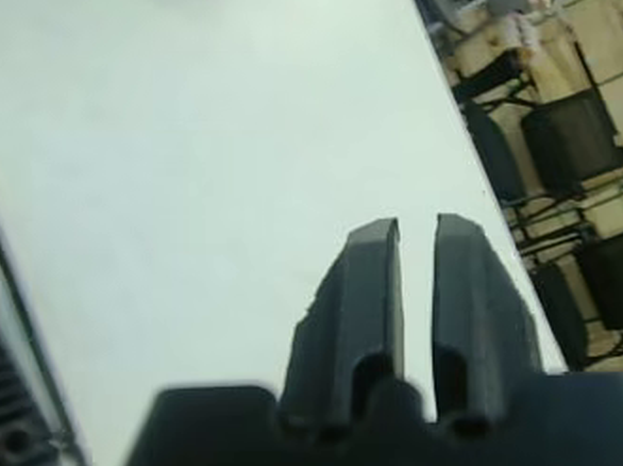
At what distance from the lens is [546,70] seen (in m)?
2.815

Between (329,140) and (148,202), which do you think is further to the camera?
(329,140)

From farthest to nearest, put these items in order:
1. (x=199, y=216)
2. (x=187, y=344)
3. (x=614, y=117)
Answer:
(x=614, y=117), (x=199, y=216), (x=187, y=344)

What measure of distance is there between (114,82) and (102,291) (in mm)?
80

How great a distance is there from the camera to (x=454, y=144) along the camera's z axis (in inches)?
21.60

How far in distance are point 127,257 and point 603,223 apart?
282.1 cm

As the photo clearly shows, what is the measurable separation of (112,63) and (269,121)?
0.084 meters

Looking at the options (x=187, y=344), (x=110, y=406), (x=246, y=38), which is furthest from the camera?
(x=246, y=38)

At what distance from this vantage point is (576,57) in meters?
2.907

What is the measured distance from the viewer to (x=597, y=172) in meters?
2.432

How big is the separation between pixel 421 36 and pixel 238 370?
508mm

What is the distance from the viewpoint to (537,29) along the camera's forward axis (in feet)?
9.444

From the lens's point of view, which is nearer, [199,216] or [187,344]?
[187,344]

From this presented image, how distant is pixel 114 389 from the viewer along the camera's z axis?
0.533 ft

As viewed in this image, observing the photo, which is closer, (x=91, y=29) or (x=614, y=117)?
(x=91, y=29)

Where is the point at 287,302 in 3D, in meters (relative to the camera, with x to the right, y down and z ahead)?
(-0.009, 0.029, 0.237)

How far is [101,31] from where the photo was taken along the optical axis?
0.712ft

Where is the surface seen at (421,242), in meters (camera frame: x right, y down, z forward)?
(0.076, 0.006, 0.381)

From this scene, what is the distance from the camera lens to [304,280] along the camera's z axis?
0.252 metres

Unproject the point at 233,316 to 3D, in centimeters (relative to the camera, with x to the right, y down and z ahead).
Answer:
(-2.7, 3.0, 20.9)

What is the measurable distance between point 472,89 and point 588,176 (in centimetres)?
68.1

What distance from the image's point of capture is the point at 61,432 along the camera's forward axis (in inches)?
4.84

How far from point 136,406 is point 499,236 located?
0.466 metres
